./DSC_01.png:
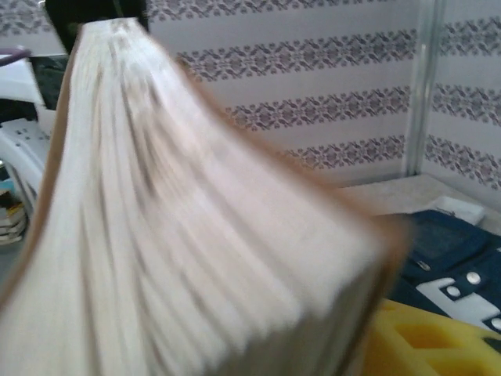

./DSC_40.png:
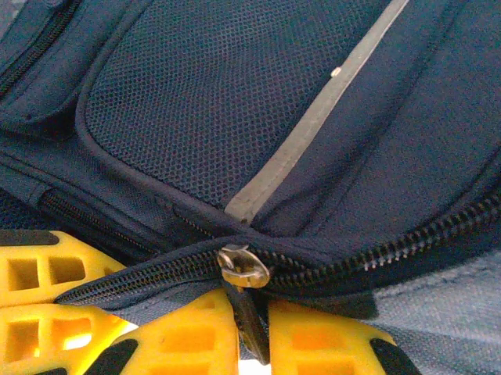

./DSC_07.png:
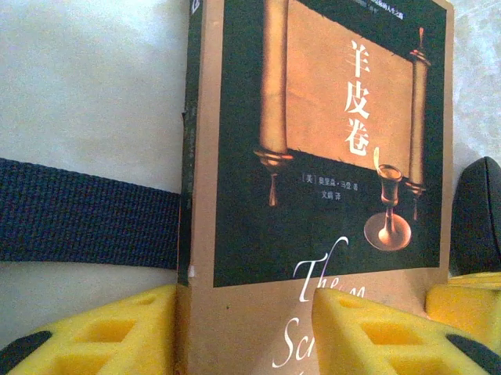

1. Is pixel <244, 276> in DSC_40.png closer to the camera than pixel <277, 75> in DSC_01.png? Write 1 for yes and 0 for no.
1
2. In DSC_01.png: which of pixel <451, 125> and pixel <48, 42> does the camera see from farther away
pixel <451, 125>
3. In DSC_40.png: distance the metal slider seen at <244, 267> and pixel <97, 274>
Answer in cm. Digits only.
6.4
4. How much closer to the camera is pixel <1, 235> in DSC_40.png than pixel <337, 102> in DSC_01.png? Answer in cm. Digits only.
69.8
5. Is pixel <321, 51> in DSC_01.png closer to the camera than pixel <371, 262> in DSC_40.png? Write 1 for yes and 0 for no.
0
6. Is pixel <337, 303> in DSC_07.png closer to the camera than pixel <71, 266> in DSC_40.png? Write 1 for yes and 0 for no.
1
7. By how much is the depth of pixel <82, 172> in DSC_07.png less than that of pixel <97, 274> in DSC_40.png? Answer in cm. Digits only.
2.3
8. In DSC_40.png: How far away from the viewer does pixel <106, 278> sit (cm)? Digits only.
9.1
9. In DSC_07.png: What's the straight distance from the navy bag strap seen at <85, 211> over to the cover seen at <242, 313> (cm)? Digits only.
5.3
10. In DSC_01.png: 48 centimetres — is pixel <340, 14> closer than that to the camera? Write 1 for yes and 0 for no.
0
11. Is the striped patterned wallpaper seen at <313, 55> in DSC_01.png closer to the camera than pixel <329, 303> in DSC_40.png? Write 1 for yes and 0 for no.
0
